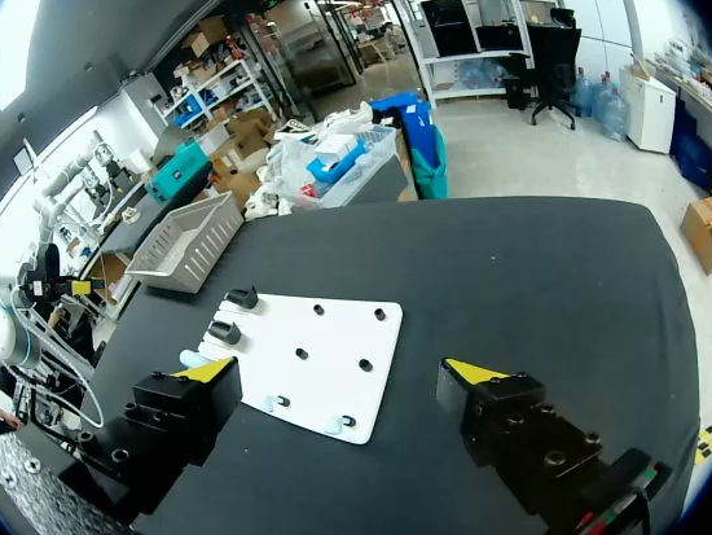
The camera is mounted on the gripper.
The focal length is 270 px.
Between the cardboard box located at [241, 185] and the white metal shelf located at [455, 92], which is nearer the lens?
The cardboard box.
